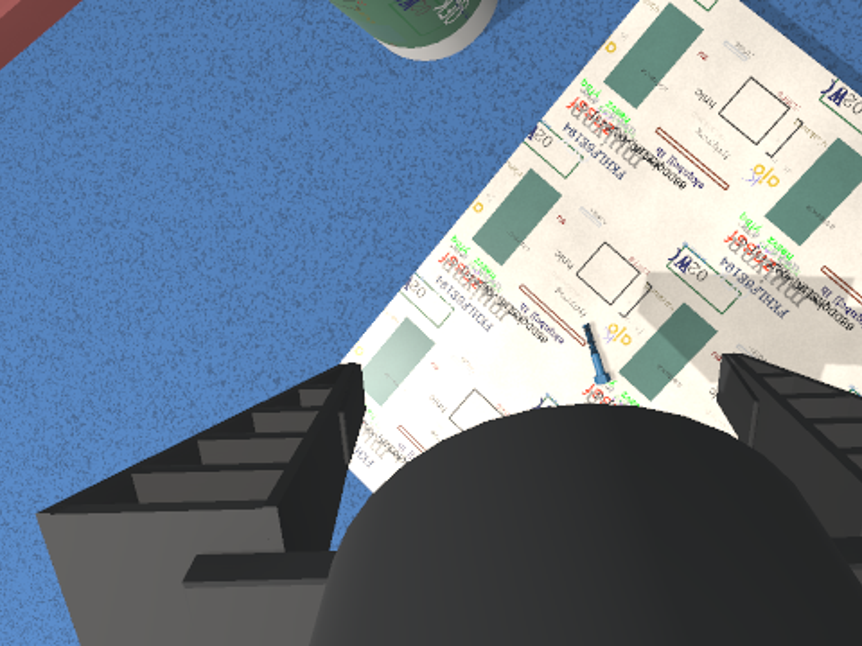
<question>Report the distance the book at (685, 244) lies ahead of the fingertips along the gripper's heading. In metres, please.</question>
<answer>Estimated 0.086 metres.</answer>
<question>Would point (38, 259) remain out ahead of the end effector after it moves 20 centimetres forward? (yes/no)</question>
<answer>No.</answer>
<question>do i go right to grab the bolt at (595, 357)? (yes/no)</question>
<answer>Yes.</answer>
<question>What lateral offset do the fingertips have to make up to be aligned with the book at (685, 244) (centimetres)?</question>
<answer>It comes to 5.2 centimetres right.</answer>
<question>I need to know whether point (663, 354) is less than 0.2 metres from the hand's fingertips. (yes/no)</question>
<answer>Yes.</answer>
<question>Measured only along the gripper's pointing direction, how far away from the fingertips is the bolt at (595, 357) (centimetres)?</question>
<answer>Looks like 7.6 centimetres.</answer>
